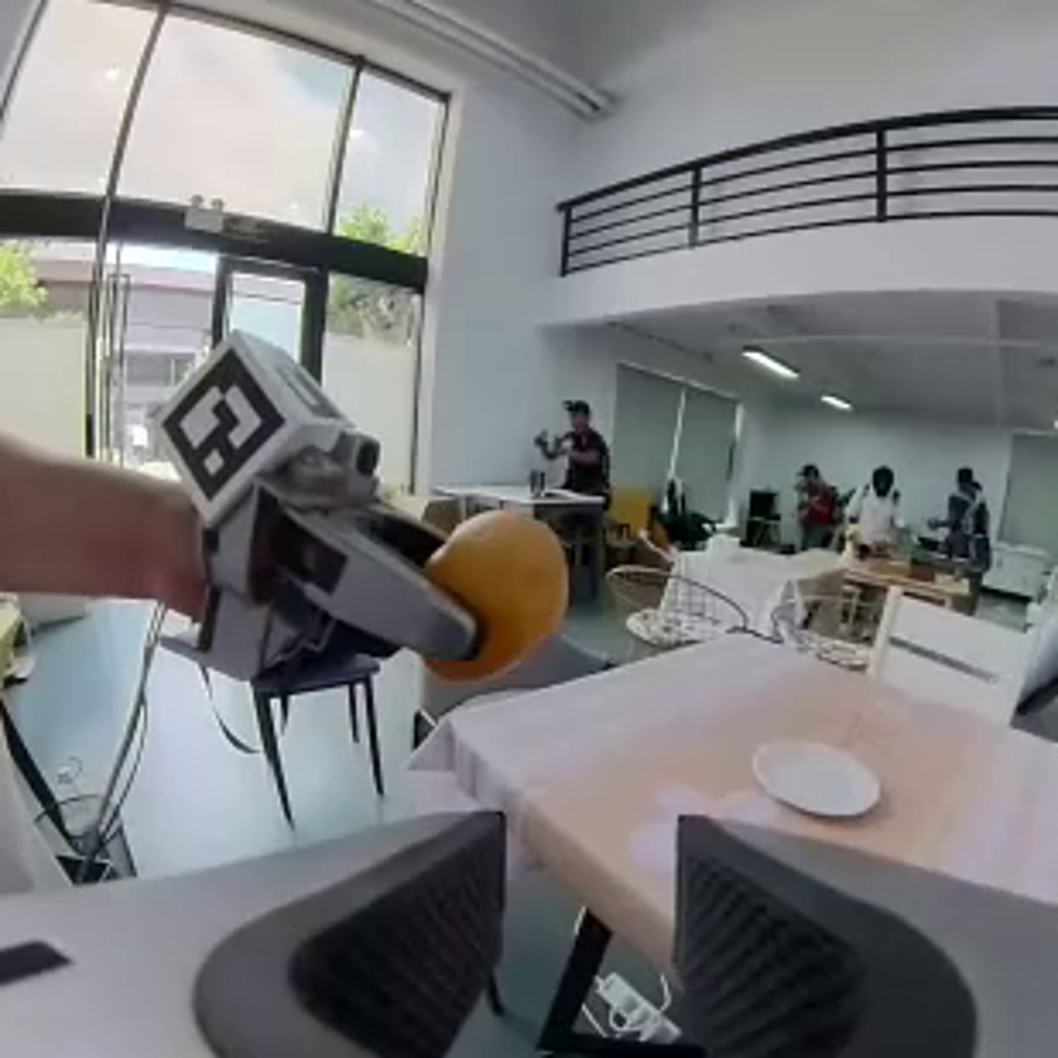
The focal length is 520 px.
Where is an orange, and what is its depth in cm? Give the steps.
Pixel: (505, 590)
Endpoints: (496, 511), (496, 676)
Span in the image = 676 - 511 = 165 px
True span ≈ 7.3 cm
Distance = focal length * true span / span in the image = 520 * 7.3 / 165 = 23.0 cm
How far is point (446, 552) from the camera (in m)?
0.228
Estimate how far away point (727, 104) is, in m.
3.383
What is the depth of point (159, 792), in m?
1.357
